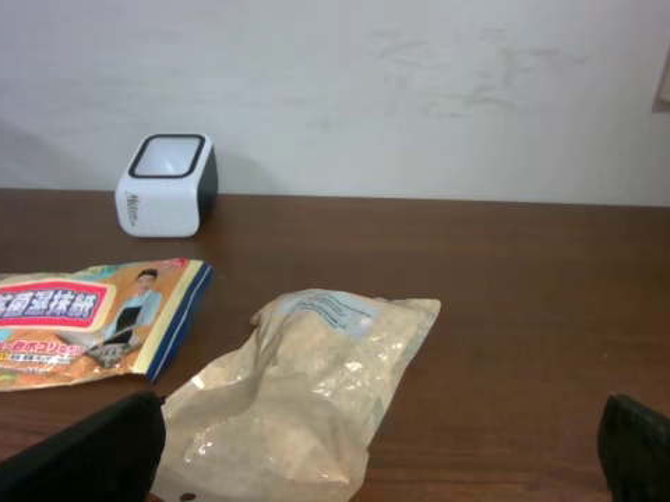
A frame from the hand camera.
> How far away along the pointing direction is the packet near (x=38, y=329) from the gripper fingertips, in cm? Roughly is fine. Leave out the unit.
20
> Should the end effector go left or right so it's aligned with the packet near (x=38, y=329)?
left
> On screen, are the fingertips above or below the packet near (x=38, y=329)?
below
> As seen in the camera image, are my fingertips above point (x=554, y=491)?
yes
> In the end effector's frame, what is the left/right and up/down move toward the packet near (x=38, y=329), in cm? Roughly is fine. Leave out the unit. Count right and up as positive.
[-25, -12]
